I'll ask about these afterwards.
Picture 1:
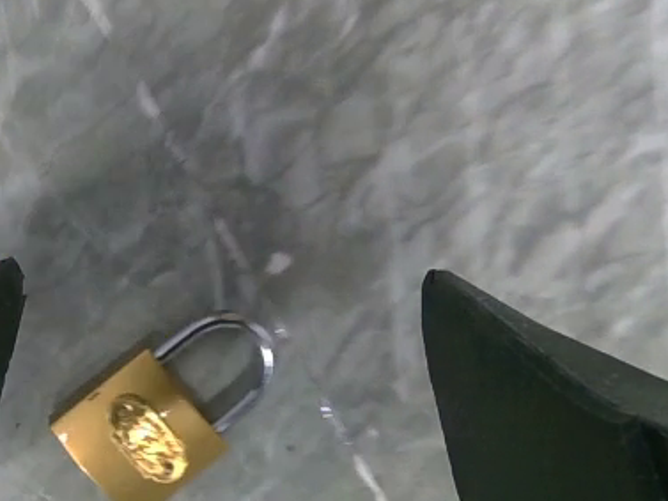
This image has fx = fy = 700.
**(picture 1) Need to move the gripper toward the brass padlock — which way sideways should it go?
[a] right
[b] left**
[b] left

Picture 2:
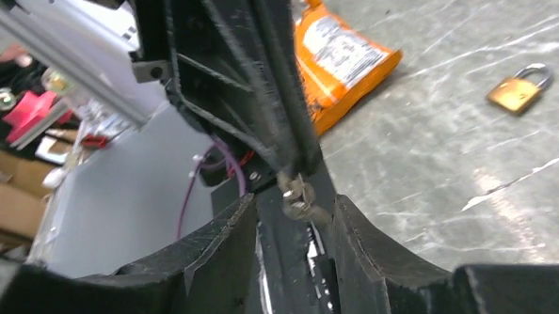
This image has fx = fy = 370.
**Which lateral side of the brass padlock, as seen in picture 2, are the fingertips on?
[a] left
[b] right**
[a] left

